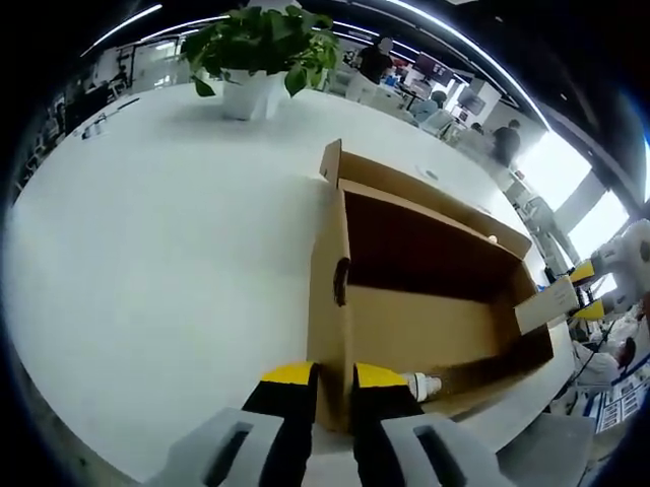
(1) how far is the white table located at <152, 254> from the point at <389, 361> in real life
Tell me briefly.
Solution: Straight line: 10.4 inches.
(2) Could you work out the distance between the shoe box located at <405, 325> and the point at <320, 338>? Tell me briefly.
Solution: Straight line: 4.8 inches.
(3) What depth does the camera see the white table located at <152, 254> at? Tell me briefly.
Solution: Its depth is about 6.4 inches.
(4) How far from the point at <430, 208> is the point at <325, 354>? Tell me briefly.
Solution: That's roughly 12.6 inches.
